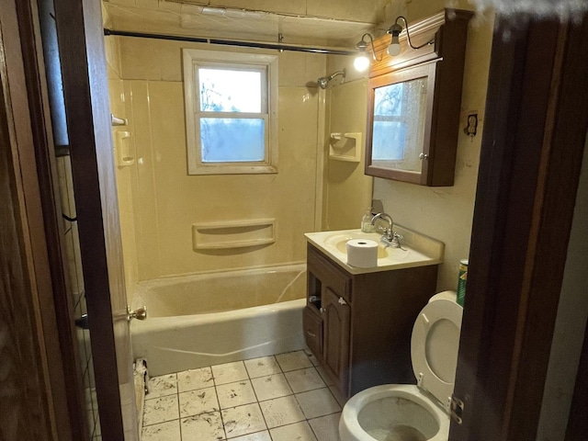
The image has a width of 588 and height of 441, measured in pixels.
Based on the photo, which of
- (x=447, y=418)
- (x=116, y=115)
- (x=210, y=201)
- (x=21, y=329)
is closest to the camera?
(x=21, y=329)

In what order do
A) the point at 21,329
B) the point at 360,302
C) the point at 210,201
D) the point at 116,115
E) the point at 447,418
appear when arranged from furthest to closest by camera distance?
the point at 210,201 → the point at 116,115 → the point at 360,302 → the point at 447,418 → the point at 21,329

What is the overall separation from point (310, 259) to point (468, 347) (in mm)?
1595

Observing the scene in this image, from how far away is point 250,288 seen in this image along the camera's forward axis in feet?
10.5

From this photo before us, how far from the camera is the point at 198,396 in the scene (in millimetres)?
2178

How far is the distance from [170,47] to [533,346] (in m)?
2.78

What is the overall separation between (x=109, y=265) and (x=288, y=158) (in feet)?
7.88

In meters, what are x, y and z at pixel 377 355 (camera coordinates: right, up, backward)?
(0.43, -0.69, -1.96)

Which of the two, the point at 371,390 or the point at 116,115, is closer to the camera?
the point at 371,390

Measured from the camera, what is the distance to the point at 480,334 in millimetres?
749

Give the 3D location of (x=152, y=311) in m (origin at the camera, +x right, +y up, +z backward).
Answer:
(-1.04, -0.67, -2.80)

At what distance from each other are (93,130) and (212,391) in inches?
74.5

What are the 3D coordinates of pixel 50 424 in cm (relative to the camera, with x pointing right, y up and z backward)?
(-43, -36, -68)

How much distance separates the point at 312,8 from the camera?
7.22 feet

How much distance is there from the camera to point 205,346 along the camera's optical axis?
2.43 meters

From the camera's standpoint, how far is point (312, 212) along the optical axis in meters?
3.35

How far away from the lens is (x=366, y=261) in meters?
1.80

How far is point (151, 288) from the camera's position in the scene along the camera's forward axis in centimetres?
289

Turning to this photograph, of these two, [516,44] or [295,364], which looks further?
[295,364]

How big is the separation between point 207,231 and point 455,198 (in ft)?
6.38

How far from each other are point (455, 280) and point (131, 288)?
2098 millimetres

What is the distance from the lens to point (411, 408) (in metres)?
1.69

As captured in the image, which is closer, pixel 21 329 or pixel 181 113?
pixel 21 329
